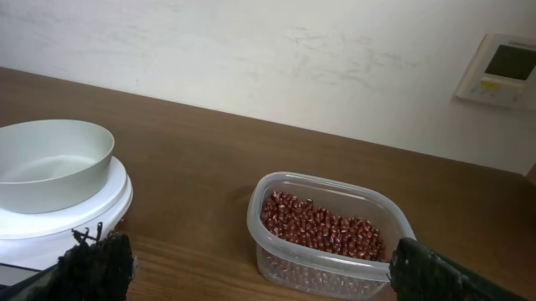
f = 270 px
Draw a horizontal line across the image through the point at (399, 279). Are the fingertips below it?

no

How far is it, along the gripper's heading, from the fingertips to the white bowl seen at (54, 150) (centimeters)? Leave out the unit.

21.1

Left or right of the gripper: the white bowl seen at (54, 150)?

left

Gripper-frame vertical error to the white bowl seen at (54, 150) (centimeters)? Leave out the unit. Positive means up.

-6.0

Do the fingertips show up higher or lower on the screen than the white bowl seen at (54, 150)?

lower

